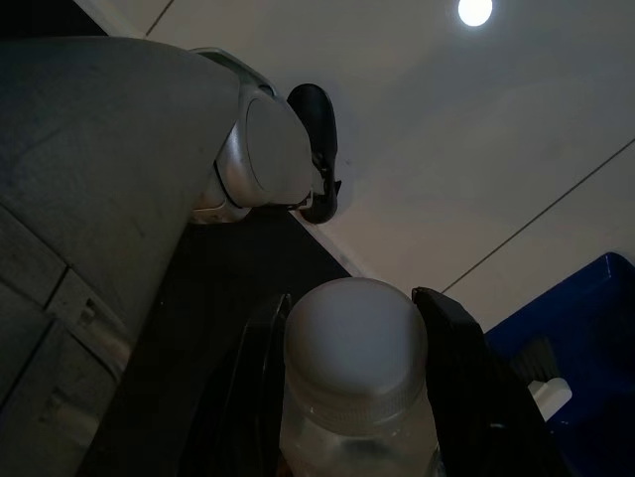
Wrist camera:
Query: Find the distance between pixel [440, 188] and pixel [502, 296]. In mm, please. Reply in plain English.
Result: Estimated: 194 mm.
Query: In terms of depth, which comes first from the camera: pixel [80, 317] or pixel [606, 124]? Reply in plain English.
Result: Looks like pixel [80, 317].
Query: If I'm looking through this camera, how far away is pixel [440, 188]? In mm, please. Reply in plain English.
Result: Maybe 583 mm.
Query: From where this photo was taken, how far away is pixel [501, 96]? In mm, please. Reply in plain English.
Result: About 535 mm from the camera.
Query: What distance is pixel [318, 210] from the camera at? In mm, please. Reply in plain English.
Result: Roughly 607 mm.
